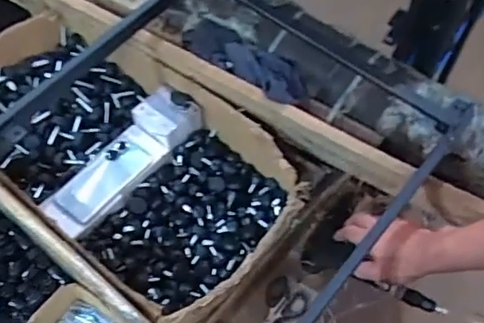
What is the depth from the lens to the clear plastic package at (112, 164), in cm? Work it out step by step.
Edges: (56, 227), (188, 98)
True span parallel to the image plane: about 29.8 cm
Span in pixels = sqrt((188 - 56)^2 + (227 - 98)^2) = 185 px
Focal length: about 550 px
Depth = focal length * true span / span in pixels = 550 * 29.8 / 185 = 88.6 cm
